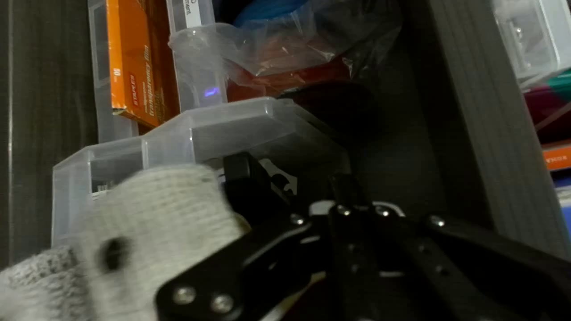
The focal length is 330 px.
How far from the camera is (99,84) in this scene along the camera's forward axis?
0.381 m

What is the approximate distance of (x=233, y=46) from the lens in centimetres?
30.5

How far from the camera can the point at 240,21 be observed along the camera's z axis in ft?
1.308

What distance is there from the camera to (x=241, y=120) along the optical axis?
256 millimetres

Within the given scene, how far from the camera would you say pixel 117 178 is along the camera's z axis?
1.071 ft

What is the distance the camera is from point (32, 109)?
1.080 feet

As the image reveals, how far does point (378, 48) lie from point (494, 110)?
0.199 meters

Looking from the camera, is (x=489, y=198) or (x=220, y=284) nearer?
(x=220, y=284)

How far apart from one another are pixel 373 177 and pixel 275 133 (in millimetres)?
224

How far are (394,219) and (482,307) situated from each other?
5.1cm

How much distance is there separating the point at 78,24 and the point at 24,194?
220mm

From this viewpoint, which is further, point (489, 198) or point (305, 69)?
point (305, 69)

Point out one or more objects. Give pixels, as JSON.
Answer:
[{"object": "towel", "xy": [160, 214]}]

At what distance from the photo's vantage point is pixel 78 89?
14.87 inches

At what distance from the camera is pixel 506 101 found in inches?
5.55

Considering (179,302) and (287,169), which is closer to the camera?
(179,302)

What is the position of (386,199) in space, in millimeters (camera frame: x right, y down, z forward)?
(141, 54, 457)

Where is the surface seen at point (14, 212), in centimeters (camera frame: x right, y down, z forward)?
(-24.3, 4.7, 29.4)
